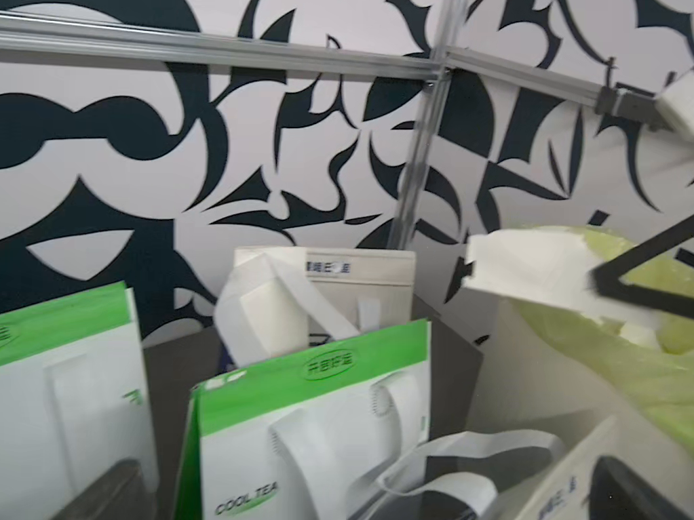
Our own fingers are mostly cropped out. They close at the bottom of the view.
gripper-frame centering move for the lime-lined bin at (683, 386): 25.4 centimetres right, 17.7 centimetres down.
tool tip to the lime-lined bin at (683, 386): 37.0 centimetres.
